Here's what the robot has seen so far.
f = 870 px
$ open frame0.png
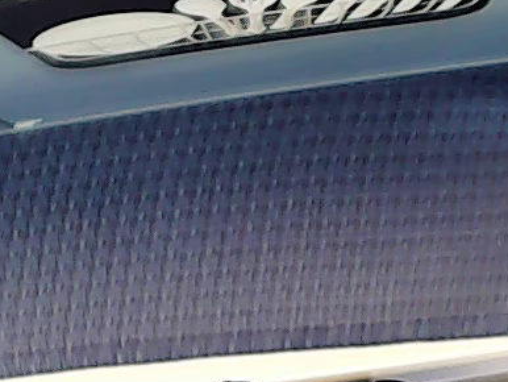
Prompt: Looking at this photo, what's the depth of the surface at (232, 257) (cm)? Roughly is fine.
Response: About 24 centimetres.

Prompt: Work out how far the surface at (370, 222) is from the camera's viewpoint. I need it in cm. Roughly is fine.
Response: About 23 centimetres.

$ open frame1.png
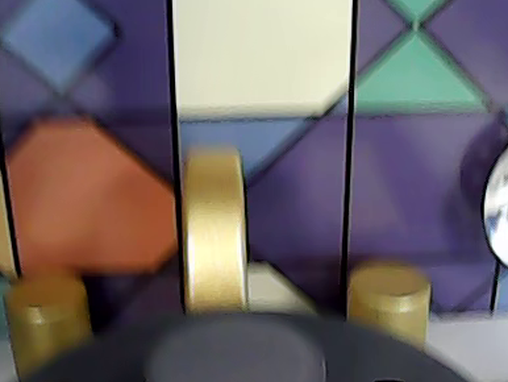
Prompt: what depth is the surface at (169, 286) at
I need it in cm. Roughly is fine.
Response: About 32 centimetres.

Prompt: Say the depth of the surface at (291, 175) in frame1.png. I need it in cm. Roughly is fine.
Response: About 30 centimetres.

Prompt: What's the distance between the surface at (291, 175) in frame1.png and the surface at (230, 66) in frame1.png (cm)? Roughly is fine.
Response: About 4 centimetres.

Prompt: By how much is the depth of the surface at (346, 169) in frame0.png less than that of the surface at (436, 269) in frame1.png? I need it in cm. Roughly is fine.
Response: 8 centimetres.

